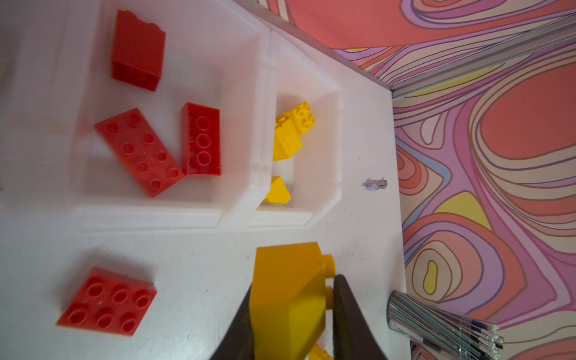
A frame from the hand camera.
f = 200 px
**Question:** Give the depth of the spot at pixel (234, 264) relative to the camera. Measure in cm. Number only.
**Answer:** 23.3

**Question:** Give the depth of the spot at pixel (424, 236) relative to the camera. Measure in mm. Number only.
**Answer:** 579

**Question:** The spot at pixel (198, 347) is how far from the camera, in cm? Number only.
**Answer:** 20.3

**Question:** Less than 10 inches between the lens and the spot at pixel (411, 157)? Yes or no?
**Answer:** no

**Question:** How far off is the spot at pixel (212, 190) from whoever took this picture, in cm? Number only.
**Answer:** 21.0

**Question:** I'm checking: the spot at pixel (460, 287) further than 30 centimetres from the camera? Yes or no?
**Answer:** yes

